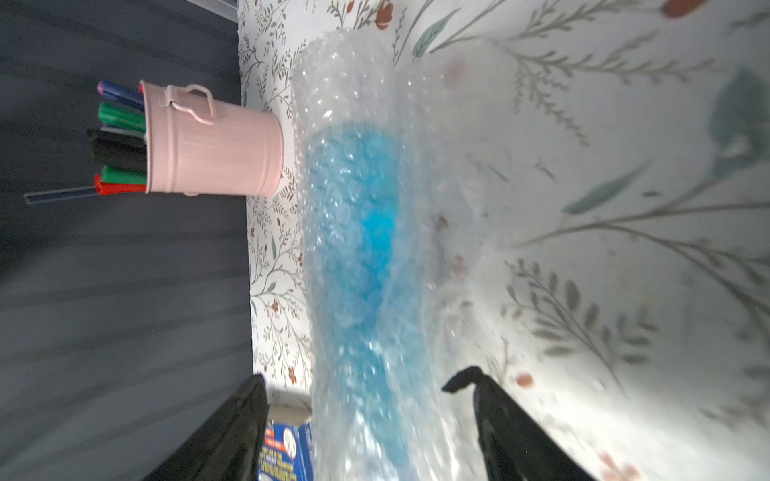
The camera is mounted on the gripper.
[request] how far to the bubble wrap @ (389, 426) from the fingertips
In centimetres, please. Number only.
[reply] 3.3
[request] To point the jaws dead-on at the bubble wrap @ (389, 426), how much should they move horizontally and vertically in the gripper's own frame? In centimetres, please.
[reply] right: 0.6, down: 3.2
